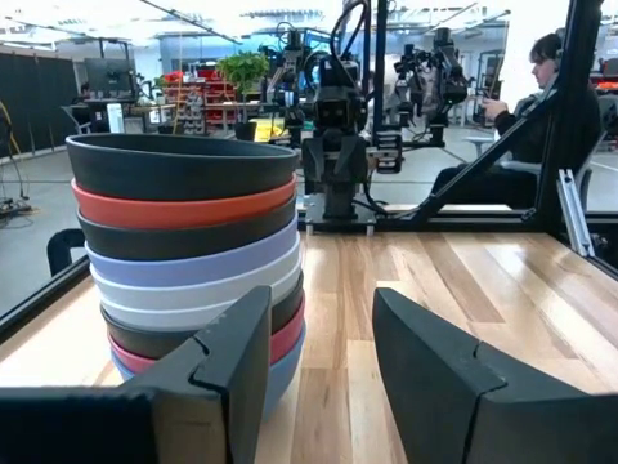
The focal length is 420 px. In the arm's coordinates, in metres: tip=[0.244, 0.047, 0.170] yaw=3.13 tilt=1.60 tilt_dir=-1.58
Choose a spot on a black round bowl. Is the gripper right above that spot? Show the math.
Black round bowl: pixel (135, 166)
Where the gripper would land: below the image
Gap right in the image ≈ -0.092 m
Gap up in the image ≈ 0.120 m
Image right, in the arm's axes = (cos(yaw), sin(yaw)) = (cos(3.13), sin(3.13)) = (-1.000, 0.012)
Image up, in the arm's axes = (-sin(yaw), cos(yaw)) = (-0.012, -1.000)
Move = gap right · image right + gap up · image up = -0.092 · (-1.000, 0.012) + 0.120 · (-0.012, -1.000) = (0.091, -0.121) m
Goal = tip + move = (0.244, 0.047) + (0.091, -0.121) = (0.335, -0.074) m
Length of the move = √(0.091² + (-0.121)²) = 0.151 m
Lined up (within 0.02 m)? 0.151 ≥ 0.02, so no
